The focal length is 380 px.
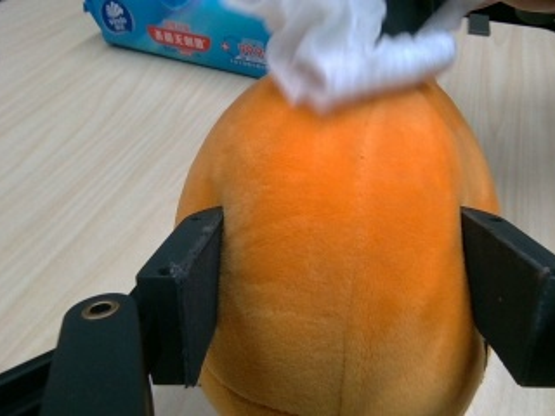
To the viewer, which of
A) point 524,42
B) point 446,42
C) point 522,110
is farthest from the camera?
point 524,42

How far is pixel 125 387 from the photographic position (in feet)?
0.167

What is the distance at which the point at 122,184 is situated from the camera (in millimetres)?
245

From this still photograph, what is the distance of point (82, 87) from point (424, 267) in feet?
1.085

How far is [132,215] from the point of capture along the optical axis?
0.746ft

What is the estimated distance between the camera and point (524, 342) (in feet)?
0.217

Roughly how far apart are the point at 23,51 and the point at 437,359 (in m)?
0.436

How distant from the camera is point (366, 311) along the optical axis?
0.240 feet

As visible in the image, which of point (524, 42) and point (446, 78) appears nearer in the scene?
point (446, 78)

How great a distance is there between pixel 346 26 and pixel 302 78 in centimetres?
2.2

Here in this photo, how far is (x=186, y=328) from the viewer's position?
0.229 ft

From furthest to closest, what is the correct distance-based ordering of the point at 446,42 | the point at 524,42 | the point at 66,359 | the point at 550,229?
the point at 524,42, the point at 550,229, the point at 446,42, the point at 66,359

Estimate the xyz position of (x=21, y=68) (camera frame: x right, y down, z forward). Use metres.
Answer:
(-0.224, -0.123, 0.348)

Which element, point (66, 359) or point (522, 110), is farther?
point (522, 110)

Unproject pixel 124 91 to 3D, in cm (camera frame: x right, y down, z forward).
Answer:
(-12.4, -9.5, 31.6)

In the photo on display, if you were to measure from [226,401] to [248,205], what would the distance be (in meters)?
0.043

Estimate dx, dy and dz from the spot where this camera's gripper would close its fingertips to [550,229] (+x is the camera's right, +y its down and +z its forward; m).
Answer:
(0.138, 0.005, 0.091)

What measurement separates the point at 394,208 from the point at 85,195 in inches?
8.52

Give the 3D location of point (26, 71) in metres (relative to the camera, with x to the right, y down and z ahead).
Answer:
(-0.217, -0.118, 0.343)

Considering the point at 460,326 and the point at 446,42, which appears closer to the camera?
the point at 460,326

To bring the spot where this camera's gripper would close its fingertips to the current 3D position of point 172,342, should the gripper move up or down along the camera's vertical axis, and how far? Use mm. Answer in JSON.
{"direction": "down", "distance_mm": 17}

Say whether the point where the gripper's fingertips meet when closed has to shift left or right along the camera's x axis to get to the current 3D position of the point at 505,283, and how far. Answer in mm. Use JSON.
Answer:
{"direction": "right", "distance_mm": 27}

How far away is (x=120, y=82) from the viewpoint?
1.067ft

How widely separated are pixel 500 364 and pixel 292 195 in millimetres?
142

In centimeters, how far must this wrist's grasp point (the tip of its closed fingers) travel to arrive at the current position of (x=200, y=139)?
18.3

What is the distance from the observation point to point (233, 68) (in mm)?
318

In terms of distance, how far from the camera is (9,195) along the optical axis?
24.4 centimetres
